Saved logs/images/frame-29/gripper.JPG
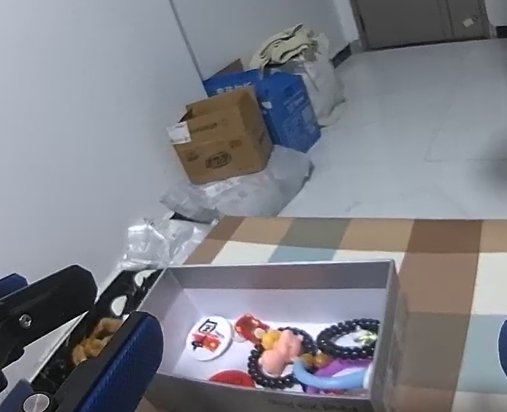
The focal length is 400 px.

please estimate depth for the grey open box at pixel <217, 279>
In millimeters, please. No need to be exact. approximately 303mm
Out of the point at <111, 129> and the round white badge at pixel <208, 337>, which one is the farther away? the point at <111, 129>
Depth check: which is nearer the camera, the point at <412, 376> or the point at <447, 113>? the point at <412, 376>
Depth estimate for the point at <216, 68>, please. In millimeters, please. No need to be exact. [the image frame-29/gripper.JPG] approximately 1489mm
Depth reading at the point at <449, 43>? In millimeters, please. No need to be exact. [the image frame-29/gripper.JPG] approximately 2050mm
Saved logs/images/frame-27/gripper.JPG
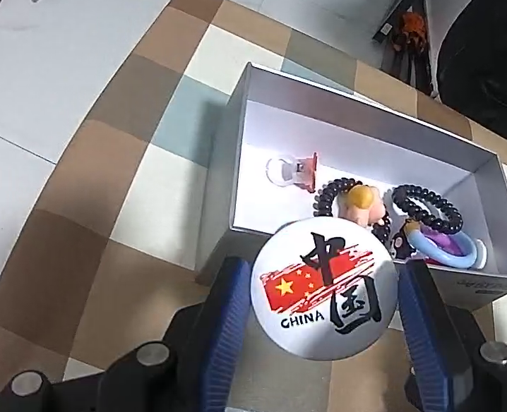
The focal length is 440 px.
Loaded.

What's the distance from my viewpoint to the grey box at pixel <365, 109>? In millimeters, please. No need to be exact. approximately 234mm
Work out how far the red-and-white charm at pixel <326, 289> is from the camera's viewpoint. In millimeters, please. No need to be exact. approximately 116mm
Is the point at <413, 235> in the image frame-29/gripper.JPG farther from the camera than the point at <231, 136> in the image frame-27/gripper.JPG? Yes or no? yes
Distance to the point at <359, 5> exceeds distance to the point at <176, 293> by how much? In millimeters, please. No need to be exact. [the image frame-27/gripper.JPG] approximately 1016mm
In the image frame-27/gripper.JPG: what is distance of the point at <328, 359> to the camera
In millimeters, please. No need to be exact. approximately 112mm
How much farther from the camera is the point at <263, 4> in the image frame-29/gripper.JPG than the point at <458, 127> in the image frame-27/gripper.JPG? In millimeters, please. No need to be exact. 1348mm
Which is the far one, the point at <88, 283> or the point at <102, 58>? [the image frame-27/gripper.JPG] the point at <102, 58>
